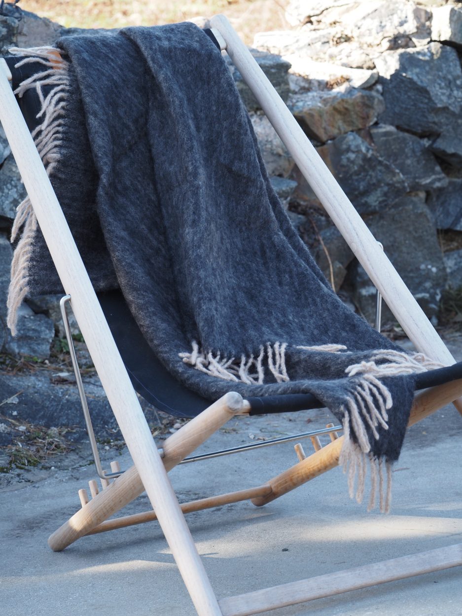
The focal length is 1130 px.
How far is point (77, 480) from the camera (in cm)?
324.4
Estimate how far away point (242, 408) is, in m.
2.055
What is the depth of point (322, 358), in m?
2.412
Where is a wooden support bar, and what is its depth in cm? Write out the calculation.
Position in the image: (133, 479)
Endpoints: (52, 547), (240, 397)
Apparent size = sqrt((240 - 52)^2 + (547 - 397)^2) = 241 px
Actual size ≈ 50.2 cm
Depth = focal length * actual size / apparent size = 1130 * 50.2 / 241 = 235.4 cm
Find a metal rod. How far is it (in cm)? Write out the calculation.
Position in the image: (83, 393)
Endpoints: (61, 297), (103, 479)
Apparent size = sqrt((103 - 61)^2 + (479 - 297)^2) = 187 px
Actual size ≈ 39.6 cm
Depth = focal length * actual size / apparent size = 1130 * 39.6 / 187 = 239.3 cm
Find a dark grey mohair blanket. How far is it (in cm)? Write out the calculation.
Position in the image: (201, 234)
Endpoints: (46, 49), (386, 504)
Apparent size = sqrt((386 - 46)^2 + (504 - 49)^2) = 568 px
Actual size ≈ 132.9 cm
Depth = focal length * actual size / apparent size = 1130 * 132.9 / 568 = 264.4 cm
